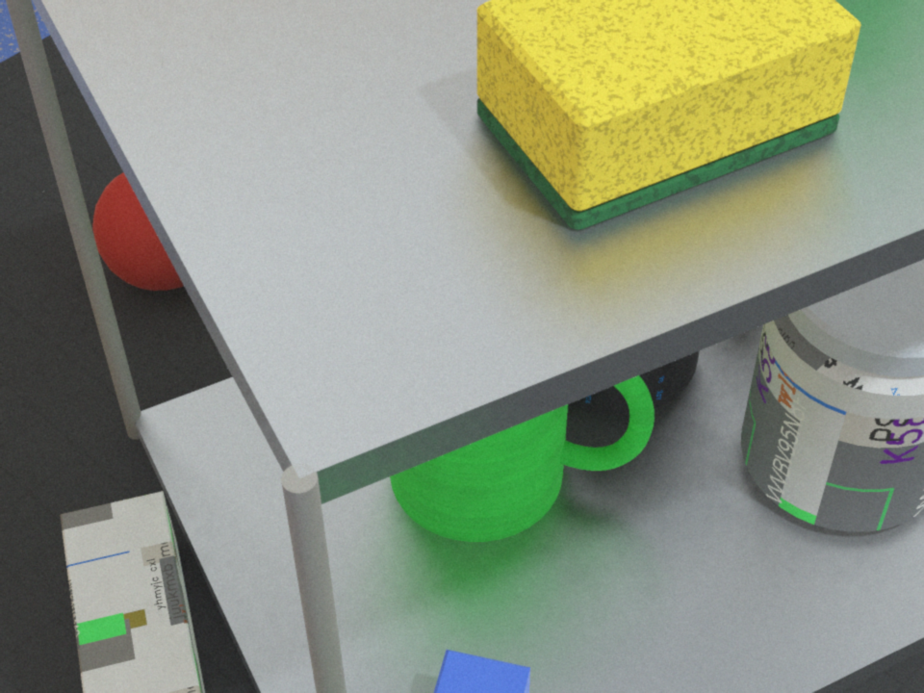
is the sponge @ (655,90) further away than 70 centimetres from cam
No
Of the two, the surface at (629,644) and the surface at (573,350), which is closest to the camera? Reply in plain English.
The surface at (629,644) and the surface at (573,350) differ in depth, and the closer of them is the surface at (573,350).
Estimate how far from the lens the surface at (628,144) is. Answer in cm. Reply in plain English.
The range from the camera to the surface at (628,144) is 39.0 centimetres.
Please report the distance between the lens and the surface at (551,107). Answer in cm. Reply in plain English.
In this image, the depth of the surface at (551,107) is roughly 38.8 centimetres.
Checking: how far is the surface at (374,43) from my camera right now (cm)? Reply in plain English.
The surface at (374,43) has a depth from the camera of 45.9 centimetres.
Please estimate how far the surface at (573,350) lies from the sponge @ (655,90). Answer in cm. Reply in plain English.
The 3D distance between the surface at (573,350) and the sponge @ (655,90) comes to 6.9 centimetres.
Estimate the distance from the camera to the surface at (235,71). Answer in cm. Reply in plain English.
The range from the camera to the surface at (235,71) is 45.1 centimetres.
